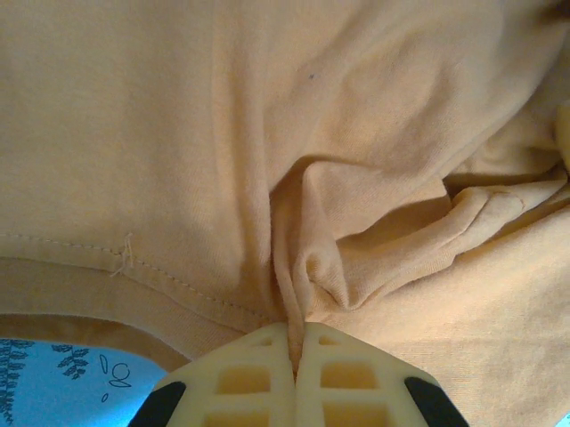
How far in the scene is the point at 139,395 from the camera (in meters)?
0.126

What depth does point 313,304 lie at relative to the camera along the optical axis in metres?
0.107

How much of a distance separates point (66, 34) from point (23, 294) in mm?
72

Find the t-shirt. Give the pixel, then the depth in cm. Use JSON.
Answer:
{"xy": [178, 134], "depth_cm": 9.3}

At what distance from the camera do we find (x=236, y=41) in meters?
0.090

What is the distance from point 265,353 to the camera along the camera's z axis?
7.5 cm

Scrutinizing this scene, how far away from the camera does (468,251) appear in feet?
0.412

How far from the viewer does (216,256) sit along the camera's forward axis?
98mm

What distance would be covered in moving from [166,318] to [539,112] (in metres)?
0.147

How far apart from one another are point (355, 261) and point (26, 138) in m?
0.100

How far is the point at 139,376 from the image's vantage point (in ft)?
0.415

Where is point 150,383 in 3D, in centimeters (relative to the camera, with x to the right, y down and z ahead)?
(-5.1, 6.3, 12.7)

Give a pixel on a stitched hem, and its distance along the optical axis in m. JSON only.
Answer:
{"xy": [126, 257], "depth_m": 0.100}

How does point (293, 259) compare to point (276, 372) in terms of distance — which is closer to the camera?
point (276, 372)

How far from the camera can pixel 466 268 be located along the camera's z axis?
123mm

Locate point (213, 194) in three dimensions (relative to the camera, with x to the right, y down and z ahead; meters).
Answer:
(-0.021, -0.005, 0.096)

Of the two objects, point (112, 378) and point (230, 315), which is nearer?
point (230, 315)

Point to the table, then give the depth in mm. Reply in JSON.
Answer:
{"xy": [36, 374], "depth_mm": 118}

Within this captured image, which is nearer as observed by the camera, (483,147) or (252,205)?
(252,205)

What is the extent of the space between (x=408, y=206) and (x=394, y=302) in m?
0.033
